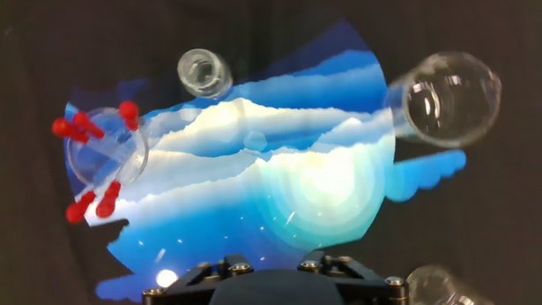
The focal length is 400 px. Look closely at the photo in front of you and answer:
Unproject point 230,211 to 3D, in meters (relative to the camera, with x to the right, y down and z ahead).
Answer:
(-0.046, 0.066, 0.448)

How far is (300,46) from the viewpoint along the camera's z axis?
1.436 feet

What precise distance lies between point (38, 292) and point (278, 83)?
0.363 m

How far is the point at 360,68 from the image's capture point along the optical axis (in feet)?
1.434

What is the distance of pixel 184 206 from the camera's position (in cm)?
44.9

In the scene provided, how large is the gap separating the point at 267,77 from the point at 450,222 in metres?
0.262

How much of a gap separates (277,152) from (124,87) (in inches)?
7.16

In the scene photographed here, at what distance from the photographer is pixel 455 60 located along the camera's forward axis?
1.124 feet

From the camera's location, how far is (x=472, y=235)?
1.458 ft

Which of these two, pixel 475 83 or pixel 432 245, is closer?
pixel 475 83

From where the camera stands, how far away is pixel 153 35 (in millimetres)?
440

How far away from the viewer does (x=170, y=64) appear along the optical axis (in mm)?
441

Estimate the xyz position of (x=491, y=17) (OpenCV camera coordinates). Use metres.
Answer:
(0.240, -0.147, 0.432)

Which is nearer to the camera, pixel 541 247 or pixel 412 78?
pixel 412 78

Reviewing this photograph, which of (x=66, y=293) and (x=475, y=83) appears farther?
(x=66, y=293)

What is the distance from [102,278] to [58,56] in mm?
252

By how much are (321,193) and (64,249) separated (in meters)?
0.297

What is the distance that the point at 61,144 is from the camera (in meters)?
0.448

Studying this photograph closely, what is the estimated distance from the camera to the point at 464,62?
1.122 feet

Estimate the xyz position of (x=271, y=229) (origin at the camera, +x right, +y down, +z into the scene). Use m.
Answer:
(0.000, 0.087, 0.449)

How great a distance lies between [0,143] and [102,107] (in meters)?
0.122
